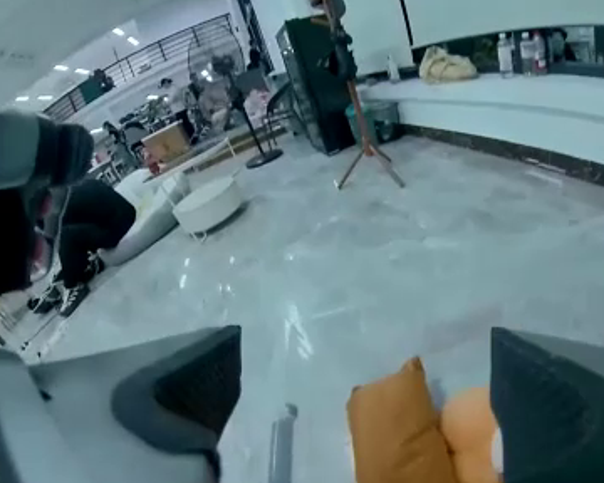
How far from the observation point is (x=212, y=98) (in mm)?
4280

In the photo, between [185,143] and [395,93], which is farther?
[185,143]

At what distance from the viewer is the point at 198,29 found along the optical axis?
561.2cm

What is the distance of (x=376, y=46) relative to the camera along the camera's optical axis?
5.511ft

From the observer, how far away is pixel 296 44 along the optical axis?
148.5 centimetres

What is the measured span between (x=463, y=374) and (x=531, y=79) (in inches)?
48.29

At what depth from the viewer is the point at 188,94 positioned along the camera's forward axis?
490.9cm

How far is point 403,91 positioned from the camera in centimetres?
145.0

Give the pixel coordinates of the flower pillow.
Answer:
(473, 455)

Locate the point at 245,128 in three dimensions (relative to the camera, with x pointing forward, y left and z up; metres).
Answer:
(3.743, 0.920, 1.721)

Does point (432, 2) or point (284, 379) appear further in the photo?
point (432, 2)

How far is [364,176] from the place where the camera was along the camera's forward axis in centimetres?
138.3

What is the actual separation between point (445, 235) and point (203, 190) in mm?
1479

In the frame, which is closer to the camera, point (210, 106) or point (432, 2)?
point (432, 2)

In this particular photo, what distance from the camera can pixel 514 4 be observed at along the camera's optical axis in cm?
56.9

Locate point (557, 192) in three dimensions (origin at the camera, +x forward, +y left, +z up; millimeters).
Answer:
(643, -956, 165)

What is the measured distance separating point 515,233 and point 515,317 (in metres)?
0.32

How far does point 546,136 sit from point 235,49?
7.93m
